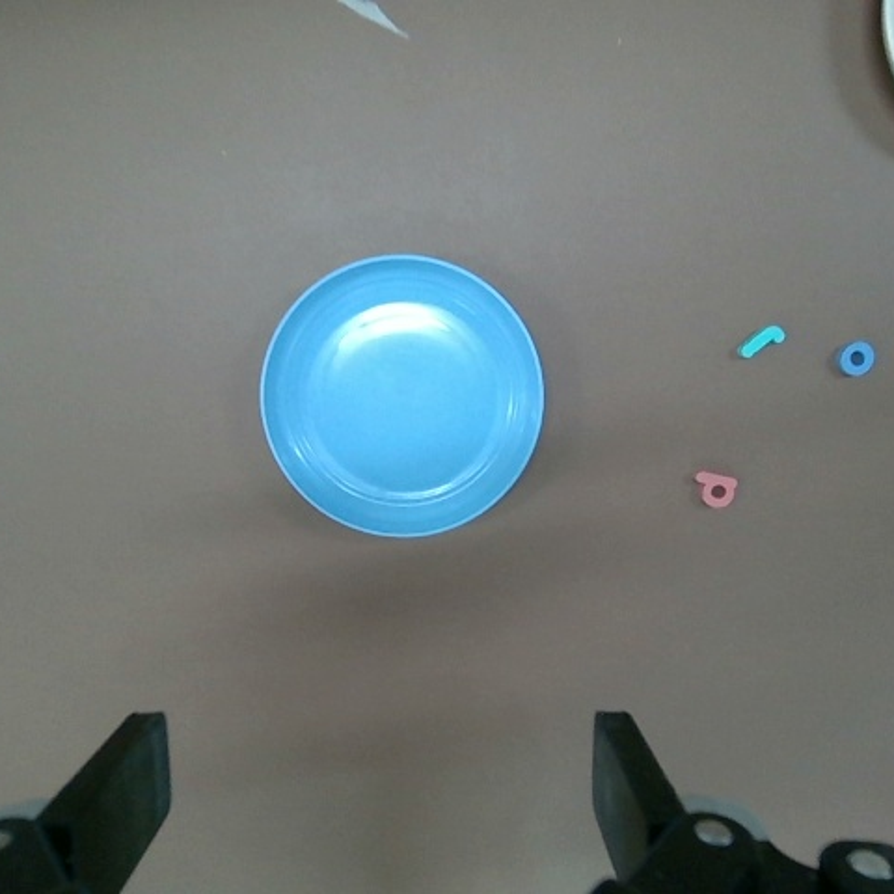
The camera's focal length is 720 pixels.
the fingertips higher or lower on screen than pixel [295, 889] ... higher
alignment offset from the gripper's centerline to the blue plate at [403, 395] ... left by 0.9cm, then up by 7.3cm
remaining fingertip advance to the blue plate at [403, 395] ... 36.6cm
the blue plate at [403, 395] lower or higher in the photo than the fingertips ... higher
